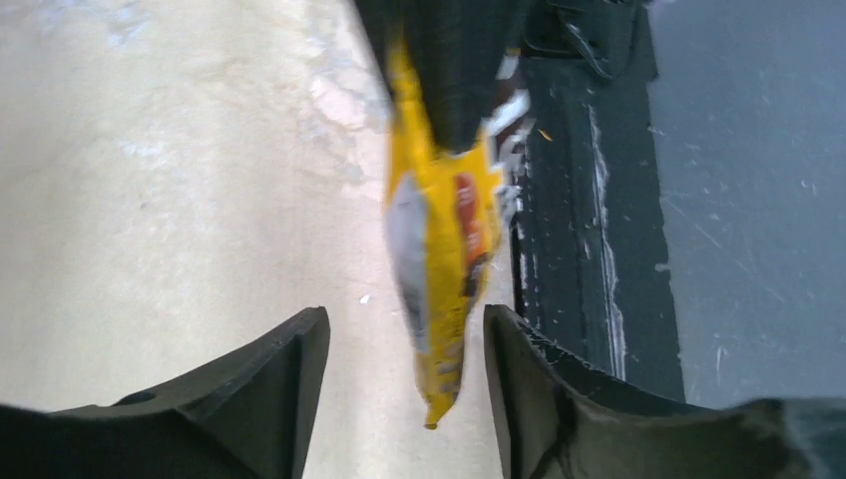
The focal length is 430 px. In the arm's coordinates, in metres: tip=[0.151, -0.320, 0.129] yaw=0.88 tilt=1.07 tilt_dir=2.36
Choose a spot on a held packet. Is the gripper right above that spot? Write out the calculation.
Held packet: pixel (440, 240)
Spot straight below the gripper: (407, 316)
Offset right in the picture ≈ 0.000 m
Offset up in the picture ≈ 0.012 m
Picture right, in the arm's axes = (cos(yaw), sin(yaw)) = (cos(0.88), sin(0.88)) = (0.637, 0.771)
Picture up, in the arm's axes = (-sin(yaw), cos(yaw)) = (-0.771, 0.637)
Move = offset right × picture right + offset up × picture up = 0.000 × (0.637, 0.771) + 0.012 × (-0.771, 0.637) = (-0.009, 0.008) m
Target = tip + move = (0.151, -0.320) + (-0.009, 0.008) = (0.142, -0.312) m
Distance to move = √((-0.009)² + 0.008²) = 0.012 m
Lined up (within 0.02 m)? 0.012 < 0.02, so yes
